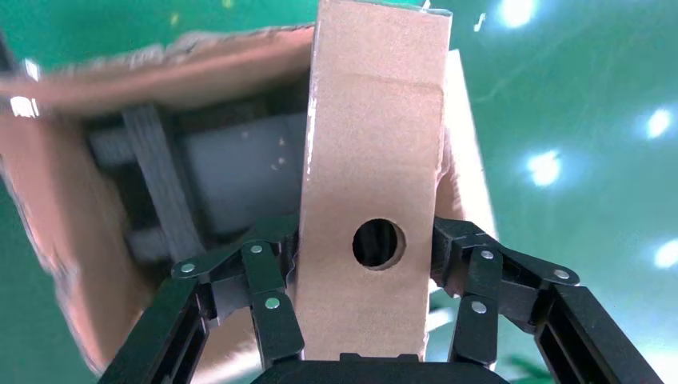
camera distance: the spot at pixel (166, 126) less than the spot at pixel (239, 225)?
yep
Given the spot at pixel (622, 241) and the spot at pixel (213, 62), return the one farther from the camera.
the spot at pixel (622, 241)
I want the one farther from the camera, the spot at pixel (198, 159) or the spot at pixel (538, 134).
the spot at pixel (538, 134)
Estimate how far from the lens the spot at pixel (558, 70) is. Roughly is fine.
around 0.64 m
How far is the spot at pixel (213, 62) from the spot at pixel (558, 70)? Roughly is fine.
around 0.61 m
